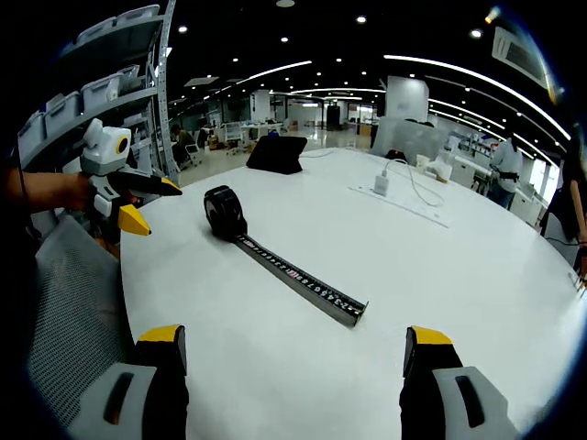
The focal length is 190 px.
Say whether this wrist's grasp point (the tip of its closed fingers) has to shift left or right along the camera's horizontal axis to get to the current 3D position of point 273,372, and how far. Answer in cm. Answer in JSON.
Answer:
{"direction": "left", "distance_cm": 2.5}

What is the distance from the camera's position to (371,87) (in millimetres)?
4281

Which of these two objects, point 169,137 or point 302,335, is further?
point 169,137

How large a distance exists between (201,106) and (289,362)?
691.2 cm

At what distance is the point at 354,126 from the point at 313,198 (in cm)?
575.3

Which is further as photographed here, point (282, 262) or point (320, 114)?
point (320, 114)

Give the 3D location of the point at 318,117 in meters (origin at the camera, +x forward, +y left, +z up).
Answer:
(4.916, -0.665, 3.402)

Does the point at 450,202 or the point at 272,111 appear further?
the point at 272,111

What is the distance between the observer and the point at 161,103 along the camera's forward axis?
2.108ft

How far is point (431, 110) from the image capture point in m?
4.076

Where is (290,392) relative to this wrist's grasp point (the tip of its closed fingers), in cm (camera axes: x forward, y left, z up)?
(0.9, 0.9, -8.4)

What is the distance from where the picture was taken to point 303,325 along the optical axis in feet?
0.649

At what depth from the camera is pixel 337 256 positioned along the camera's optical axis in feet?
0.961

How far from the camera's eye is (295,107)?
4.883 m

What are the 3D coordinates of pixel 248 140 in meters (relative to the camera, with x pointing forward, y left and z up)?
(4.503, 1.237, 2.418)

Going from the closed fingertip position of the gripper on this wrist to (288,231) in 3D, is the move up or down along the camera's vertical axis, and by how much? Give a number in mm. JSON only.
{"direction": "up", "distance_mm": 66}

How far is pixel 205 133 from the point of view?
4.477 metres

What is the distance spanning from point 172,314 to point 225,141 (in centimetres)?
527.1

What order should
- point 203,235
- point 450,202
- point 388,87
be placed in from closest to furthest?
point 203,235, point 450,202, point 388,87

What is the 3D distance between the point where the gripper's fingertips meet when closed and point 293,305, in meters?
0.099

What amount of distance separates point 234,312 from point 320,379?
0.410 feet

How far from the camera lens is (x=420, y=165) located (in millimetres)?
775

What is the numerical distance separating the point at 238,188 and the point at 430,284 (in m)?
0.522

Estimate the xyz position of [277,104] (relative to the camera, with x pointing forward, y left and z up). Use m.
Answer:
(5.001, 0.570, 4.019)

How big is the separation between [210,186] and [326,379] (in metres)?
0.596

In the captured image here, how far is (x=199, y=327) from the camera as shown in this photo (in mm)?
188

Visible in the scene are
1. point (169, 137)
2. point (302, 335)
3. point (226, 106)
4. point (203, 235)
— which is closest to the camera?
point (302, 335)
